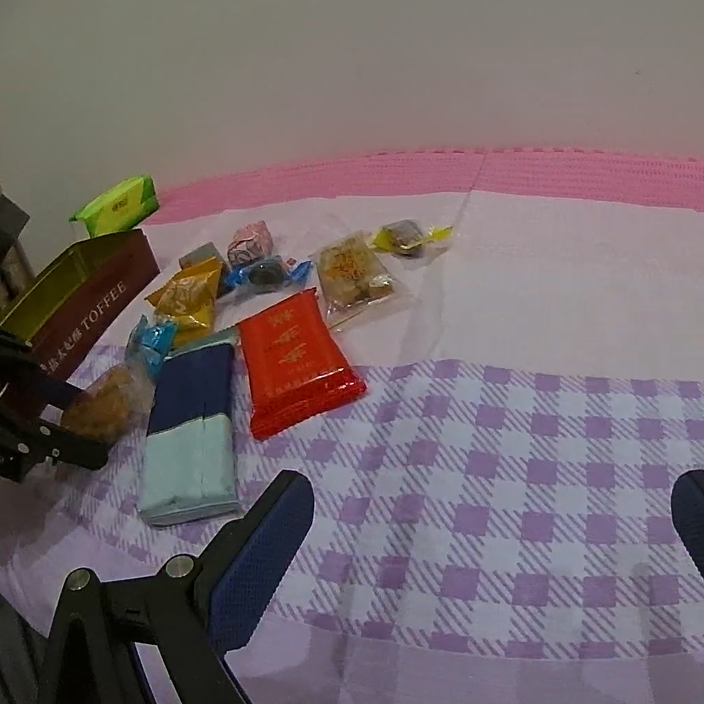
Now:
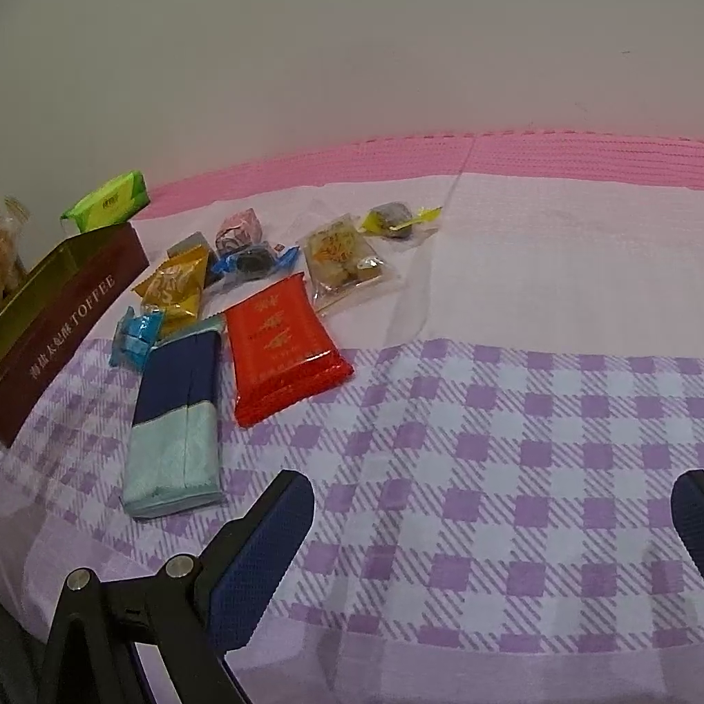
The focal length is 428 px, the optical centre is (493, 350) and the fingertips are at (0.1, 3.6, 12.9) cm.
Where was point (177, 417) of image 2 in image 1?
[193, 428]
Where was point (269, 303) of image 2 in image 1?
[283, 317]
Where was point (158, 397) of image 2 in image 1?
[173, 407]
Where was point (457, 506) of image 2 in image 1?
[467, 520]
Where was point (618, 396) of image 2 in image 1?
[621, 418]
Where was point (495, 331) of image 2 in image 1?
[506, 352]
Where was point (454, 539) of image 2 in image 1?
[464, 551]
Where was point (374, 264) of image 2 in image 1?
[385, 282]
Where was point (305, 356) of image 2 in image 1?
[319, 372]
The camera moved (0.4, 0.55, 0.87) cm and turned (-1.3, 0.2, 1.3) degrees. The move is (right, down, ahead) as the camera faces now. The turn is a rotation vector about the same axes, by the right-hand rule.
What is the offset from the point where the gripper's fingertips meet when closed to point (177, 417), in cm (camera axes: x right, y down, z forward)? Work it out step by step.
Same point in image 1: (193, 428)
Lens distortion: too large to triangulate
Depth by eye ≈ 16.1 cm
Right of the camera ≈ -15.1 cm
Down from the camera ≈ 3.2 cm
Offset = (right, down, depth) - fingertips = (-15.1, 3.2, 16.1) - (0.1, 3.6, 12.9) = (-15.2, -0.4, 3.2) cm
If I closed now, would that point be between the fingertips? no
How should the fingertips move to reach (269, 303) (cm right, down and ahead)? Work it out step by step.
Same point in image 1: (283, 317)
Lens distortion: too large to triangulate
Depth by eye ≈ 22.6 cm
Right of the camera ≈ -13.2 cm
Down from the camera ≈ -2.8 cm
Offset = (right, down, depth) - fingertips = (-13.2, -2.8, 22.6) - (0.1, 3.6, 12.9) = (-13.3, -6.4, 9.7) cm
If I closed now, would that point be between the fingertips? no
